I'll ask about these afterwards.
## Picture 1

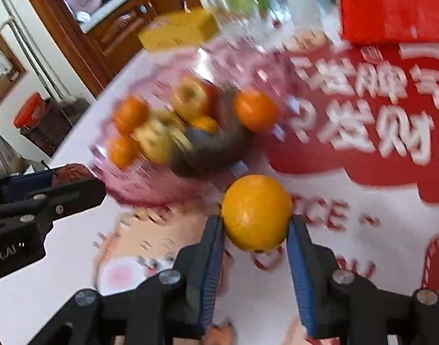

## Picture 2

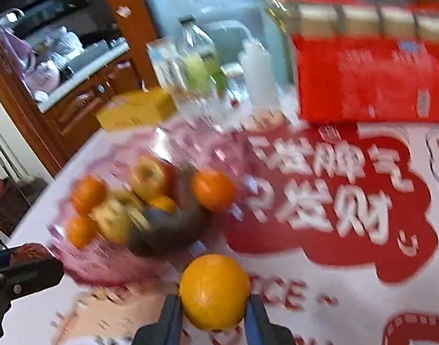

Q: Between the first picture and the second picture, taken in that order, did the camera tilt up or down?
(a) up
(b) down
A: a
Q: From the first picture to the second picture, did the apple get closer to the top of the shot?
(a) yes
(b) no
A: b
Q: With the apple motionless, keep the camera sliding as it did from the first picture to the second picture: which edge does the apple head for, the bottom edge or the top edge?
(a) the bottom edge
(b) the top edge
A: a
